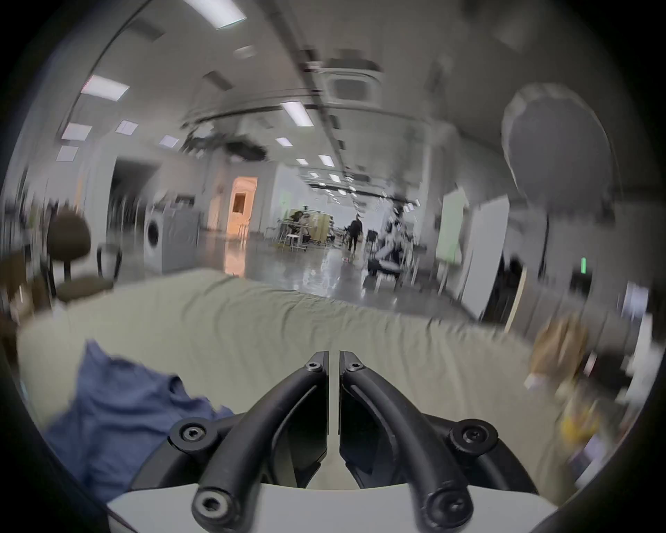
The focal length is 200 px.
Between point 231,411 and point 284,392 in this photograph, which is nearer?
point 284,392

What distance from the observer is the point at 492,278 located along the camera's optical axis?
85.40 inches

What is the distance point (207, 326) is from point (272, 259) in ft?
12.207

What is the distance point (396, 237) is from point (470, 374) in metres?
3.586

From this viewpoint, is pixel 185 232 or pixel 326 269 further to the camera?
pixel 326 269

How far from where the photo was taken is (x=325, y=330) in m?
0.669

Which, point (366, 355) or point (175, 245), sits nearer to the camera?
point (366, 355)

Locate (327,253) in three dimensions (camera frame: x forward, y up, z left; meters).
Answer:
(5.845, 0.413, 0.186)

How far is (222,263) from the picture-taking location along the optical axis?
3.131m

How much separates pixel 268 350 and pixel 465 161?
718.2cm

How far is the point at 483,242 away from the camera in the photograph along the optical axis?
2.576 meters

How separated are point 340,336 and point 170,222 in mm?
2266

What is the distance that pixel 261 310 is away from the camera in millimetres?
713

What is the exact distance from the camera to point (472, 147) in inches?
183.48

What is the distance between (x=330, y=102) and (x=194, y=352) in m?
4.133

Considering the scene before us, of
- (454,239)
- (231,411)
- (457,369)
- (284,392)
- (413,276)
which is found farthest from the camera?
(413,276)

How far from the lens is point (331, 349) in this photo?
56.4 cm

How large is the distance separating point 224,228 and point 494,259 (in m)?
7.576

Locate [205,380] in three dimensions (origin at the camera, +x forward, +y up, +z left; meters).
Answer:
(0.318, -0.240, 0.271)

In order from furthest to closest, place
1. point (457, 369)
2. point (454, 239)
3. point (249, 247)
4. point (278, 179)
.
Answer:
point (278, 179)
point (249, 247)
point (454, 239)
point (457, 369)

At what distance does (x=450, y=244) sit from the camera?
138.22 inches

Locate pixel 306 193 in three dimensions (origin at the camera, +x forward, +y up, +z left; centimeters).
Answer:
(664.6, 260.6, 95.8)

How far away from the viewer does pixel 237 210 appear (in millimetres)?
6338
